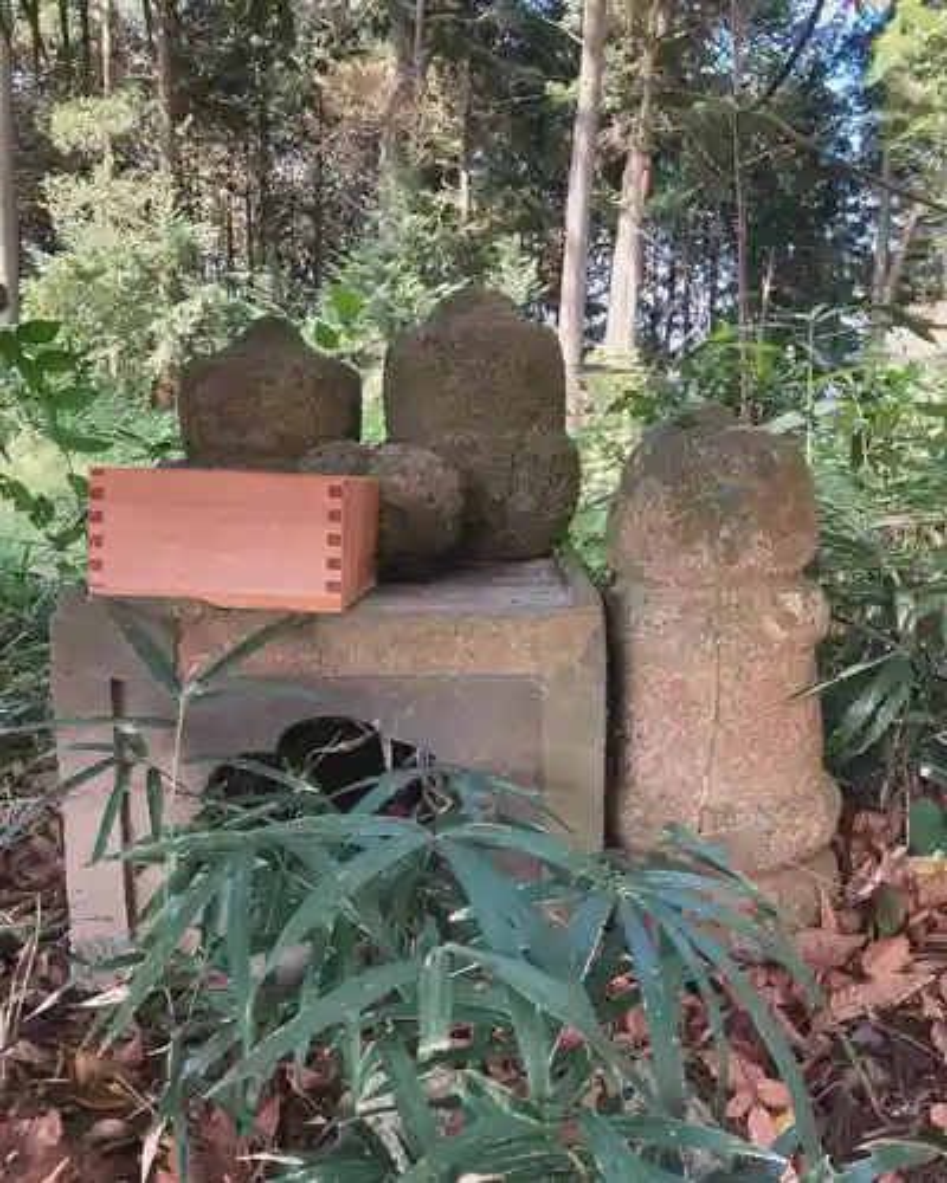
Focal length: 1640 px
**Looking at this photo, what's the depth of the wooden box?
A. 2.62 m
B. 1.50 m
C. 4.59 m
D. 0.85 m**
B. 1.50 m

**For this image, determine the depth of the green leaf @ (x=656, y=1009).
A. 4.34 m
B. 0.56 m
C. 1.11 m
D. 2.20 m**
C. 1.11 m

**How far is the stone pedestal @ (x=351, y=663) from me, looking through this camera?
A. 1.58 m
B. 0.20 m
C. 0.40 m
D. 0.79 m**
A. 1.58 m

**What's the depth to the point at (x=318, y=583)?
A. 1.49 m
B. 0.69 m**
A. 1.49 m

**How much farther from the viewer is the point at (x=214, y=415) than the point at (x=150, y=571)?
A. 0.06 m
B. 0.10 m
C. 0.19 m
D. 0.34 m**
D. 0.34 m

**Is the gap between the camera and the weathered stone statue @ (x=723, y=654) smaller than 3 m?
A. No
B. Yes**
B. Yes

